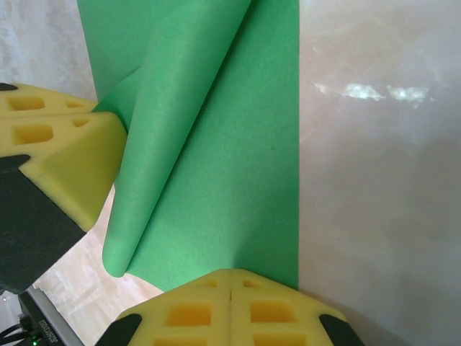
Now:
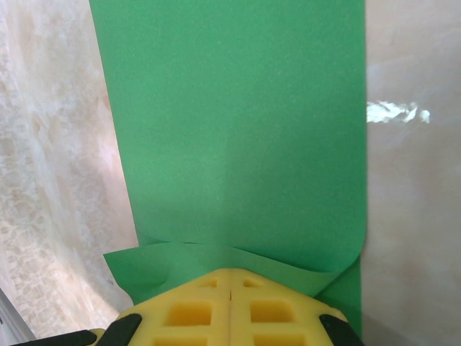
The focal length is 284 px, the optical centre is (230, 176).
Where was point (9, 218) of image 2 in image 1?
out of view
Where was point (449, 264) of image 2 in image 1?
out of view
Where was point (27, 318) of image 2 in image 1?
hidden
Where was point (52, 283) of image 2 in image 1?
hidden
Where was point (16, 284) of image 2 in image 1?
hidden
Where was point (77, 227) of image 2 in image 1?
hidden
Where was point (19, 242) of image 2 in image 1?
hidden
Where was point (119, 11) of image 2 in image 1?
out of view
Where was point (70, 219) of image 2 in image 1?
hidden
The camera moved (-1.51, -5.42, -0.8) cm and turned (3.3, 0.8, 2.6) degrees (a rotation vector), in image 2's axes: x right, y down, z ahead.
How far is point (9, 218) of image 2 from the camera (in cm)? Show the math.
In image 1: out of view, so can't triangulate
Depth by eye: about 28.9 cm
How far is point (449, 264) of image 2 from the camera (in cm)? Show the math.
In image 1: out of view, so can't triangulate
Depth by eye: about 5.5 cm
